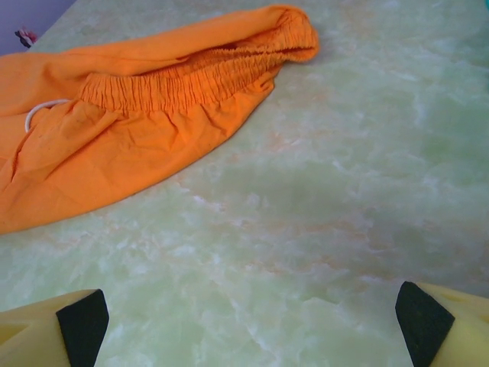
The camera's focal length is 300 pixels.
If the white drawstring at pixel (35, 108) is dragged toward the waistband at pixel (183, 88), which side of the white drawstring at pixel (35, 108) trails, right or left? Left.
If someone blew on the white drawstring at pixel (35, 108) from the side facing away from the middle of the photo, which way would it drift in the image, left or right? Right.
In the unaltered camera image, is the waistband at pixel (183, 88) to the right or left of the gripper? Left.
